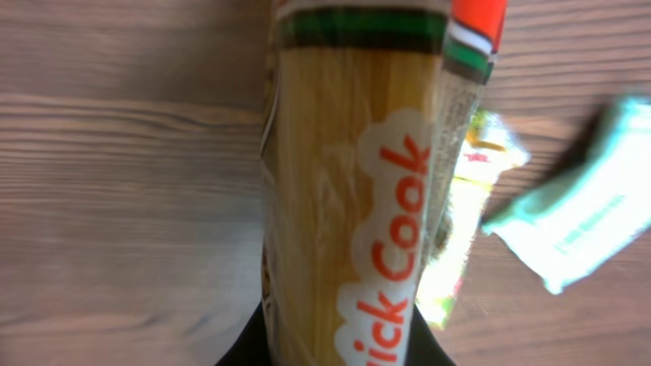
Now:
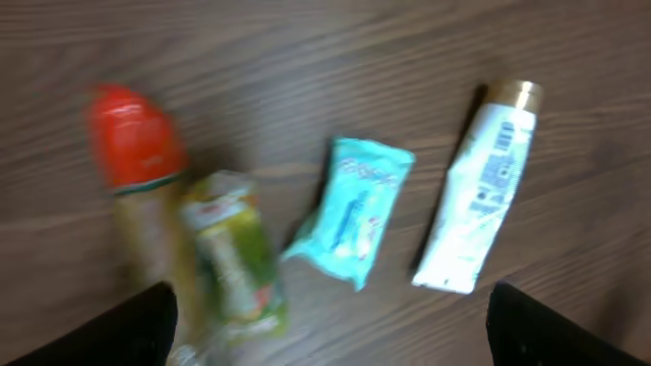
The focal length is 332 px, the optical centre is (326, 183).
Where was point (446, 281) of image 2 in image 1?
out of view
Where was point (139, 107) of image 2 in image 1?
out of view
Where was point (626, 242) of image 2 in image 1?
out of view
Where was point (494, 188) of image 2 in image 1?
out of view
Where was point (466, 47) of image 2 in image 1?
out of view
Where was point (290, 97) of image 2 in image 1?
[583, 20]
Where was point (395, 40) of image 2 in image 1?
out of view
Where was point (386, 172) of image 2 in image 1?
out of view
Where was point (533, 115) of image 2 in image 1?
out of view
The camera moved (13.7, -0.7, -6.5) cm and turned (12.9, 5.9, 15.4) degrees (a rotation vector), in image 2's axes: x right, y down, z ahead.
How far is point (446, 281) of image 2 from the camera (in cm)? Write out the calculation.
Match in image 1: out of view, so can't triangulate
Depth by eye ~ 32.6 cm
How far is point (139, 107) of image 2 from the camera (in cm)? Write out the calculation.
Match in image 1: out of view, so can't triangulate
Depth by eye ~ 20.6 cm
